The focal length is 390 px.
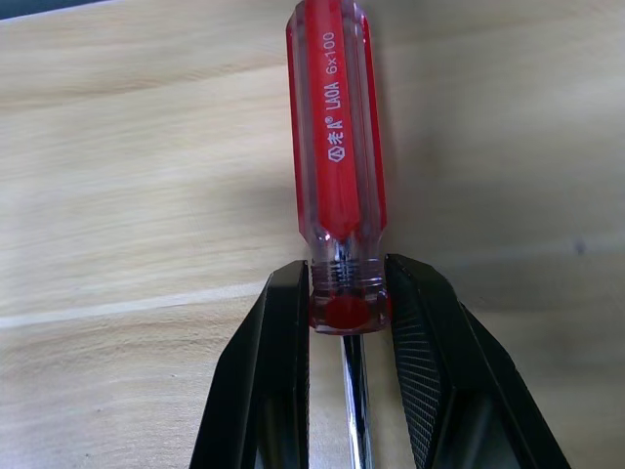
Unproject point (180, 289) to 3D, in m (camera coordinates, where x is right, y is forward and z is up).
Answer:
(-0.037, 0.107, -0.015)

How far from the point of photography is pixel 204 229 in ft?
0.358

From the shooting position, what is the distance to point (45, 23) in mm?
128

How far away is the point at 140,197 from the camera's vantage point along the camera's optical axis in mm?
113

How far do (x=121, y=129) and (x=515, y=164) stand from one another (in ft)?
0.379

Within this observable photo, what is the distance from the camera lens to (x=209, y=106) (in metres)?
0.115

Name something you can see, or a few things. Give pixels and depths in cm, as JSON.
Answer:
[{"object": "red-handled screwdriver", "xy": [337, 147], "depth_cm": 9.3}]

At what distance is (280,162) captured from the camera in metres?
0.109

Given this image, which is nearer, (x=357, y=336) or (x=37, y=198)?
(x=357, y=336)

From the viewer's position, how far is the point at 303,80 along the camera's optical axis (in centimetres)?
9.8

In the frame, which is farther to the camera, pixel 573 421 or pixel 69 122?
pixel 69 122

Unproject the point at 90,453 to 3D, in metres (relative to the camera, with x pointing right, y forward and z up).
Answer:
(-0.061, 0.104, -0.060)

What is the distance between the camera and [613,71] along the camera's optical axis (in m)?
0.105

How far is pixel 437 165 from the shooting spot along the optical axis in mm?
106

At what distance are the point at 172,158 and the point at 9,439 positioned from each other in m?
0.091

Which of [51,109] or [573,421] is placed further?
[51,109]

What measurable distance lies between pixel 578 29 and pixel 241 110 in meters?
0.099

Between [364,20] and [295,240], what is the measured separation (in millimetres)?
63
